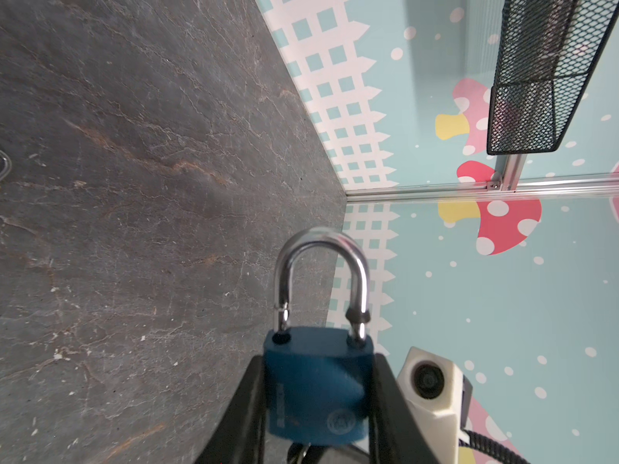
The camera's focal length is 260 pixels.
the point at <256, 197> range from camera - 16.4 inches
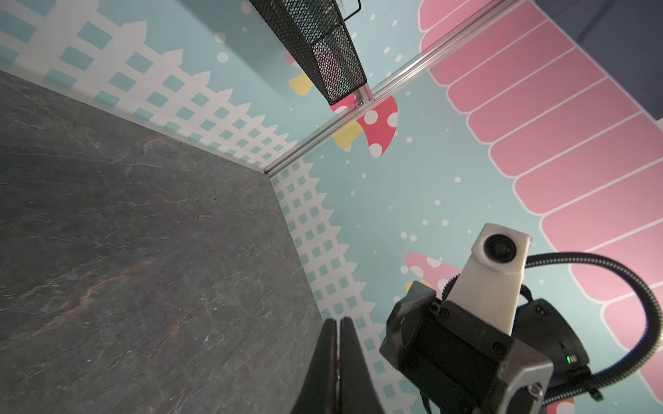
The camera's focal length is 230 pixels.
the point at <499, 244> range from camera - 7.5 inches
